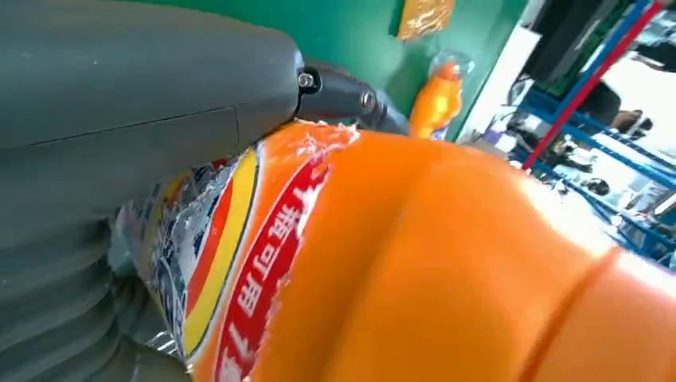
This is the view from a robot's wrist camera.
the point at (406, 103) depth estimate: 58.9 centimeters
